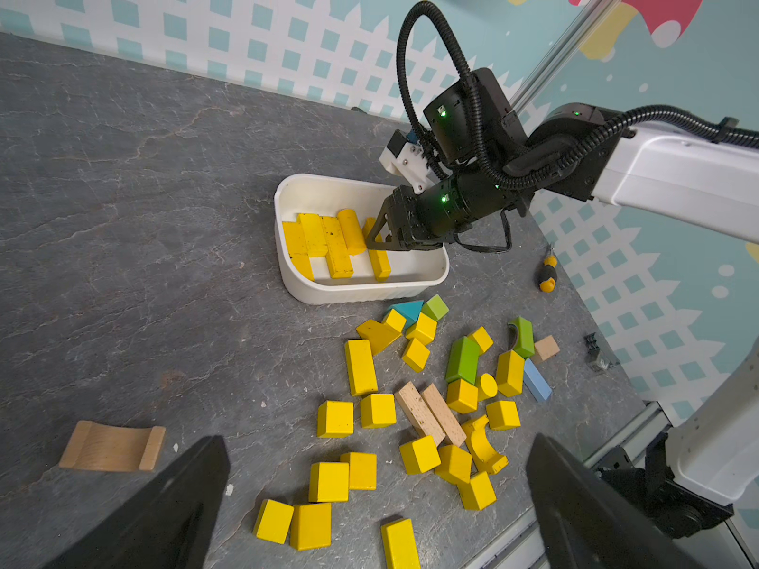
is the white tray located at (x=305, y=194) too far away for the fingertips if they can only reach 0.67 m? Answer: Nope.
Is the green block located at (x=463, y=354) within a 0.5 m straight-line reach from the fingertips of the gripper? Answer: Yep.
